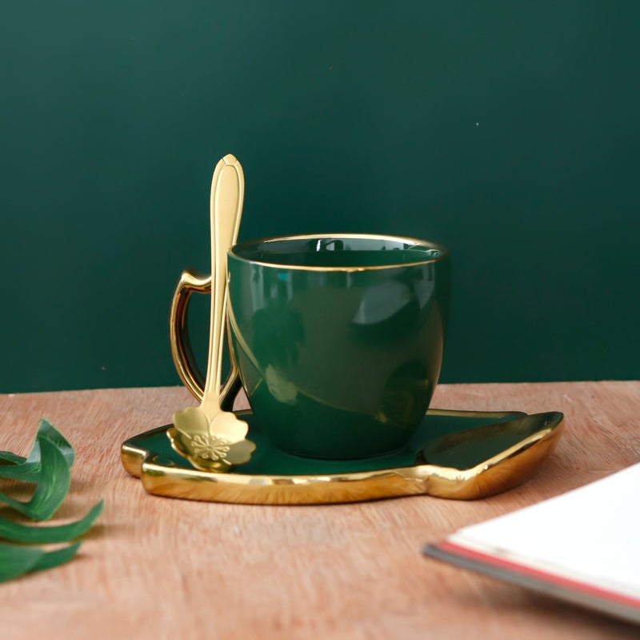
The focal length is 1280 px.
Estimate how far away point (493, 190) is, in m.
0.67
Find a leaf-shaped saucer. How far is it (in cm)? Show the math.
Position in the image: (396, 473)
Endpoints: (127, 470), (553, 448)
Size in the image = sqrt((553 - 127)**2 + (470 - 448)**2) = 427 px
True size ~ 16.7 cm
Distance from the camera = focal length * true size / size in the image = 1280 * 16.7 / 427 = 50.1 cm
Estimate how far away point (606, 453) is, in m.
0.56
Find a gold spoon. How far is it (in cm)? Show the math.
Position in the image: (208, 418)
Endpoints: (208, 468), (230, 154)
Size in the image = sqrt((230 - 208)**2 + (468 - 154)**2) = 315 px
True size ~ 13.0 cm
Distance from the camera = focal length * true size / size in the image = 1280 * 13.0 / 315 = 52.8 cm
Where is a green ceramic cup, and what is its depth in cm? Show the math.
Position in the image: (338, 338)
Endpoints: (337, 456), (340, 235)
Size in the image = sqrt((340 - 337)**2 + (456 - 235)**2) = 221 px
True size ~ 8.6 cm
Distance from the camera = focal length * true size / size in the image = 1280 * 8.6 / 221 = 49.8 cm
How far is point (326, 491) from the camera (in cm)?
49.4
